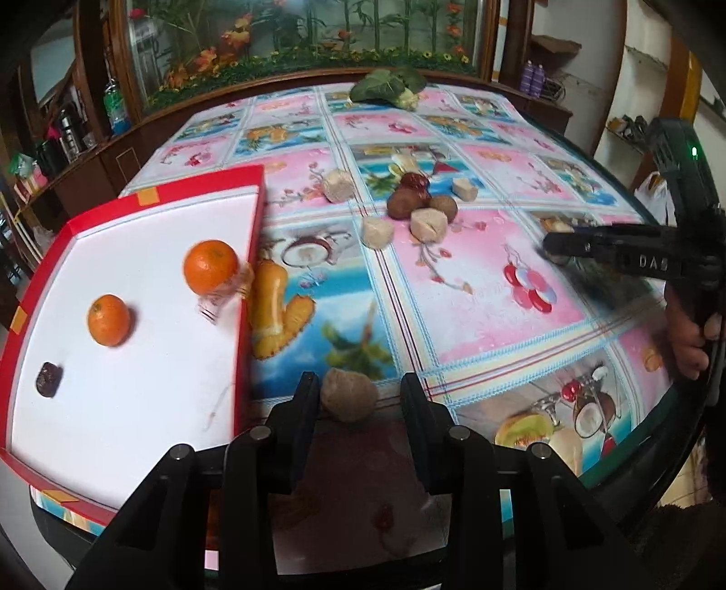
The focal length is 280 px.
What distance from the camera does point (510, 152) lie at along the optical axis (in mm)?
317

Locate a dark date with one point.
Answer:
(49, 379)

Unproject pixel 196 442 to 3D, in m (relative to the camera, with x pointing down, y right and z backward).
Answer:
(0.066, -0.080, -0.108)

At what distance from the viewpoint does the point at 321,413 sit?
0.406 feet

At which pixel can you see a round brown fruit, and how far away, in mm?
[348, 394], 114 mm

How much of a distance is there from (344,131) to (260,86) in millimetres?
1018

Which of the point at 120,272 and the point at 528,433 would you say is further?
the point at 120,272

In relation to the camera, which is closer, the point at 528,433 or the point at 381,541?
the point at 381,541

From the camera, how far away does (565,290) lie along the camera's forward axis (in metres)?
0.17

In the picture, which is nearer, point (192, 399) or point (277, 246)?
point (192, 399)

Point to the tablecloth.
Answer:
(454, 291)

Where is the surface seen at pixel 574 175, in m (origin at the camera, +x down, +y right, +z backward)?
(-0.206, 0.336, -0.306)

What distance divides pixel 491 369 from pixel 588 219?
258mm

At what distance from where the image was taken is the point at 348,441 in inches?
4.57

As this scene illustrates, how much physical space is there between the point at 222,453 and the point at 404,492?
3.03 inches

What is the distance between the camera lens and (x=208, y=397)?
0.12 metres

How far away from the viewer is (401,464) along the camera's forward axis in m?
0.11

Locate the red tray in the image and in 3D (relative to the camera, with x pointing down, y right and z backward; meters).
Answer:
(254,213), at (-0.062, -0.070, -0.171)

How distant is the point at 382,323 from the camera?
0.15 m

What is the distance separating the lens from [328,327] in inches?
5.98

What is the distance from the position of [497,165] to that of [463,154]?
4.6 centimetres
